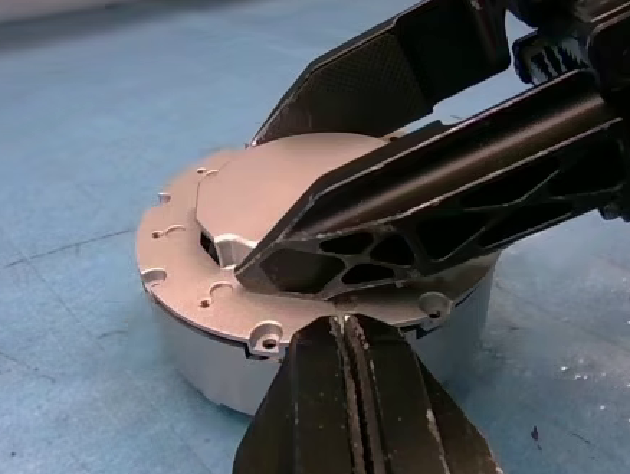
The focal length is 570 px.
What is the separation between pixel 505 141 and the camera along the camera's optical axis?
3.89 inches

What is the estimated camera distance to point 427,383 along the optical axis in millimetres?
75

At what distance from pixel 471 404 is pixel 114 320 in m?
0.103

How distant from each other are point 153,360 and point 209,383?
3.0 cm

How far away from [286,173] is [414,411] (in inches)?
3.43

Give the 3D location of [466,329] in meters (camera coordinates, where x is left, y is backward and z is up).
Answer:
(-0.035, -0.134, -0.022)

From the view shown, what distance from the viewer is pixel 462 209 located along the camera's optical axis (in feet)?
0.325

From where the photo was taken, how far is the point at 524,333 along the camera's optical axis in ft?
0.527

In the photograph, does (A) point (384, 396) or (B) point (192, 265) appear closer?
(A) point (384, 396)

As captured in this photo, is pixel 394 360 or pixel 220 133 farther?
pixel 220 133

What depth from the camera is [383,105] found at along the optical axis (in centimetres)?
15.6

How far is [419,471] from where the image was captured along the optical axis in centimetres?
6.1

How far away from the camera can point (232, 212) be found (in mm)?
137

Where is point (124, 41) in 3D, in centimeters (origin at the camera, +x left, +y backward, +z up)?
(14.7, -43.6, 15.1)

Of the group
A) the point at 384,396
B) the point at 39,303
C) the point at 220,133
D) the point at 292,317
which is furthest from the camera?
the point at 220,133

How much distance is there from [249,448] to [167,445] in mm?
71

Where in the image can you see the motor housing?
[307, 309]

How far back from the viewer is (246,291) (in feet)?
0.410
